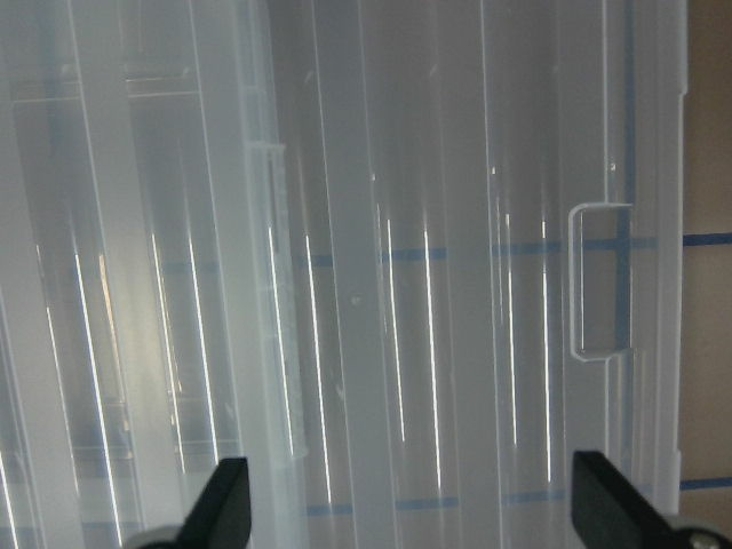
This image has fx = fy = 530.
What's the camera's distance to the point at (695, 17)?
Close to 44.3 centimetres.

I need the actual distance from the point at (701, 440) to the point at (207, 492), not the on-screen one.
roughly 53.3 centimetres

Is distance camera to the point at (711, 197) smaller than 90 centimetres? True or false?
True

